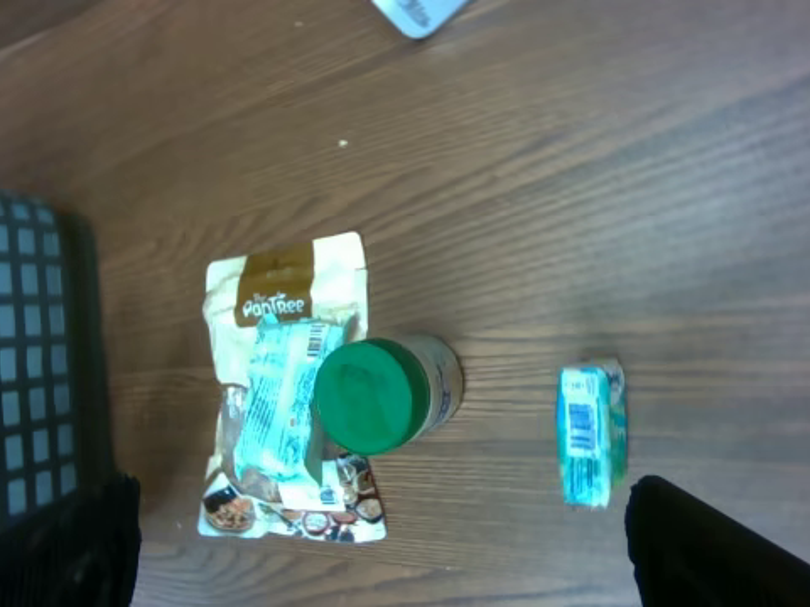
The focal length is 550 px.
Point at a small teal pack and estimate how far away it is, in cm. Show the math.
Position in the image: (591, 407)
Edges: (590, 363), (594, 508)
Size in pixels = sqrt((594 - 590)^2 + (508 - 363)^2) = 145 px
True size ≈ 7.7 cm
Distance = focal length * true size / size in pixels = 550 * 7.7 / 145 = 29.2 cm
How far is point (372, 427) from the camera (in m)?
0.31
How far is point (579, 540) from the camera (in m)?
0.34
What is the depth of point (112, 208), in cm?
54.4
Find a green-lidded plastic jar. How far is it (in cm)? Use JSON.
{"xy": [388, 380], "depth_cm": 30.7}
